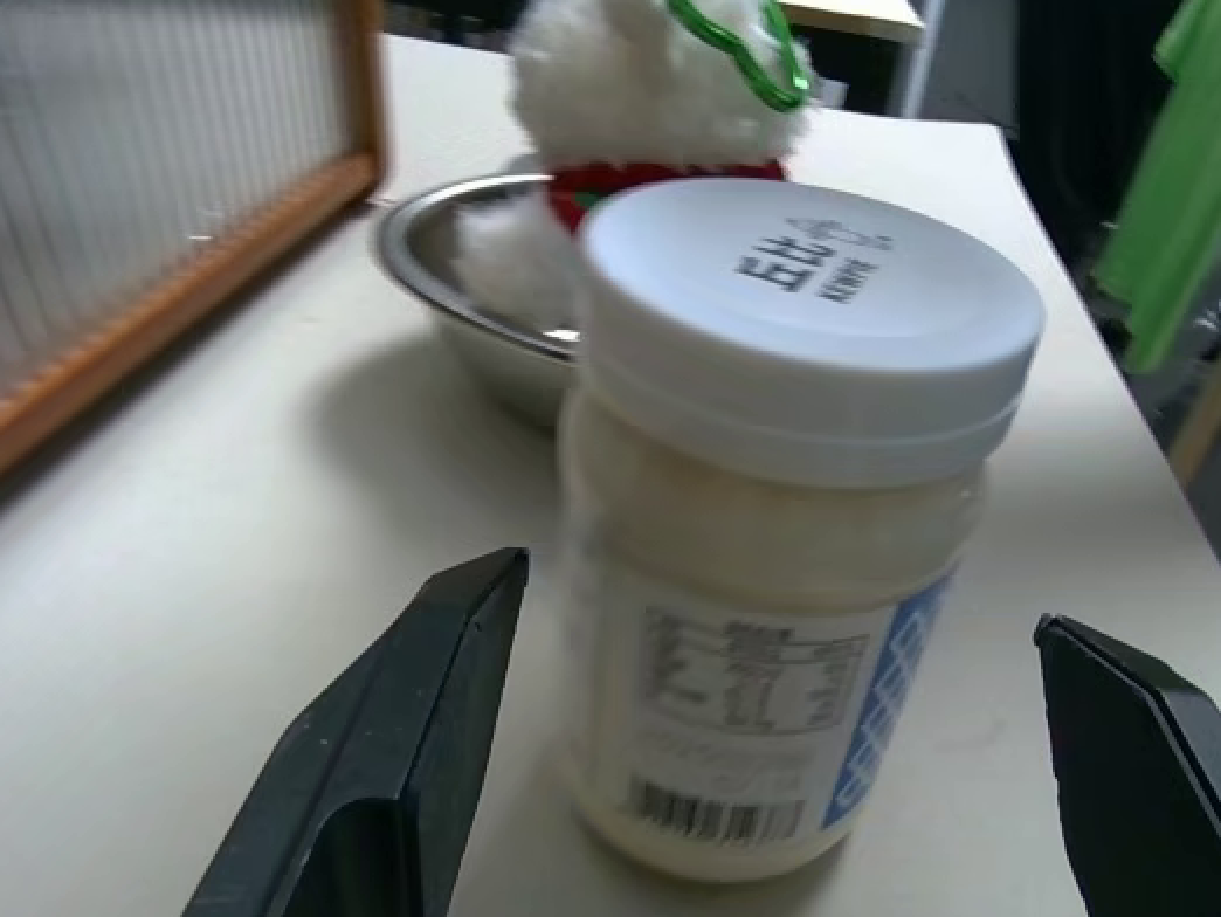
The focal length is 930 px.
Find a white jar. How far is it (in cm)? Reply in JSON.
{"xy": [805, 356], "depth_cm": 10.0}
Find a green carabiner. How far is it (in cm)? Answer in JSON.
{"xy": [780, 94], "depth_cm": 21.0}
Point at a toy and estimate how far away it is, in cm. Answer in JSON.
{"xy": [639, 87], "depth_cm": 21.4}
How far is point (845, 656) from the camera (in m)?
0.128
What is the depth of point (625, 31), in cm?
20.8
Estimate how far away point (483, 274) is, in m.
0.248
